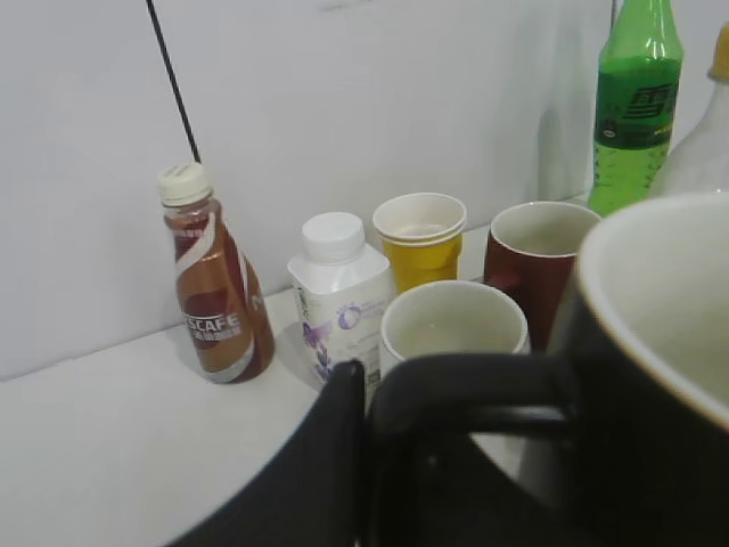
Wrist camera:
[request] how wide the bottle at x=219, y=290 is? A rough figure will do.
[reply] about 5 cm
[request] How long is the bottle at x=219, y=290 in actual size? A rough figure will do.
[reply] about 16 cm
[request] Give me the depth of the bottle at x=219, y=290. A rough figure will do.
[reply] about 38 cm
